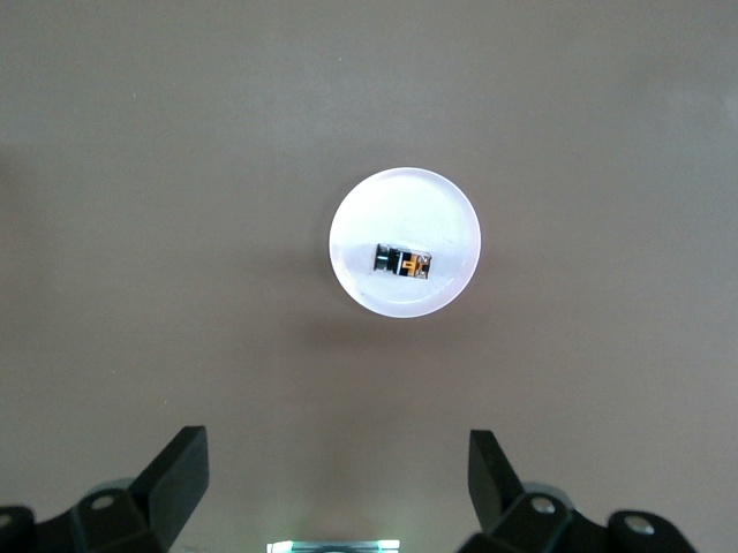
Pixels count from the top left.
Query: How far up or down in the gripper frame must the TCP shift to be aligned with the plate located at (x=411, y=210)?
Result: Up: 3.9 inches
Query: am i left of the plate located at (x=411, y=210)
Yes or no?
Result: Yes
Query: How far is it, along the gripper's heading, from the fingertips to the plate located at (x=411, y=210)?
Result: 15.7 inches
